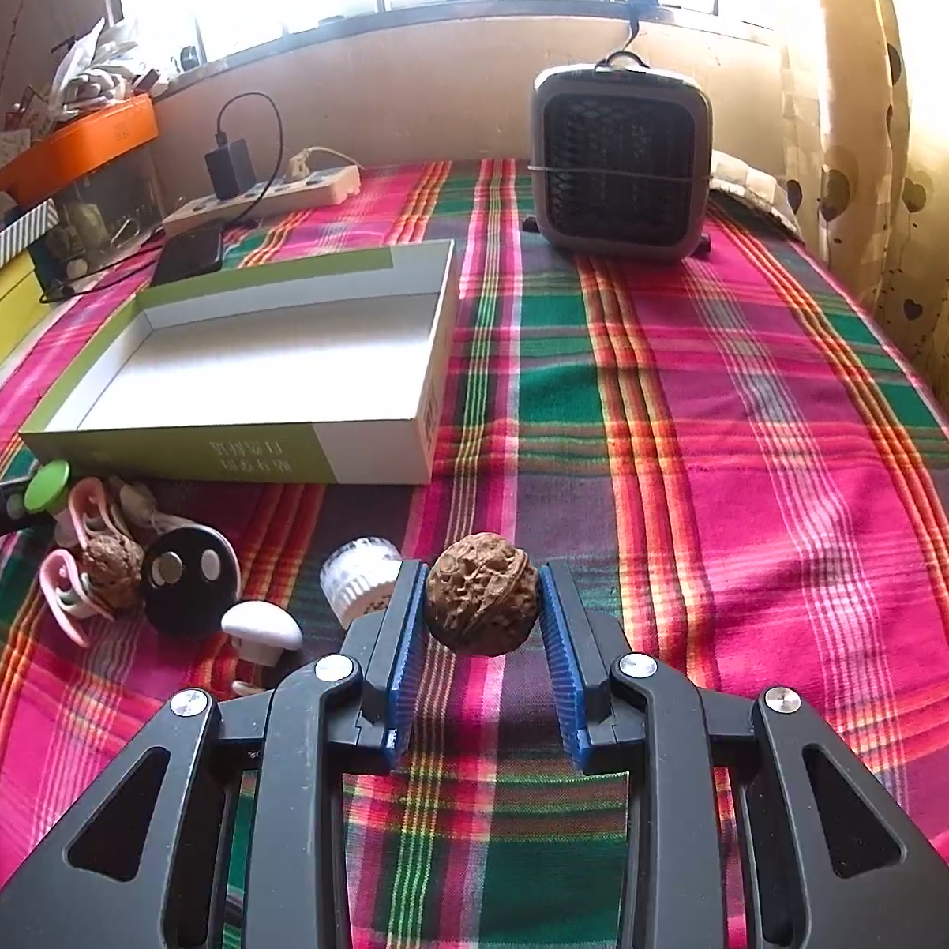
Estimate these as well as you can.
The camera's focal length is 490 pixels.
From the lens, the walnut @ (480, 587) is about 11 cm away.
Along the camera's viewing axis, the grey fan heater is 24 cm out.
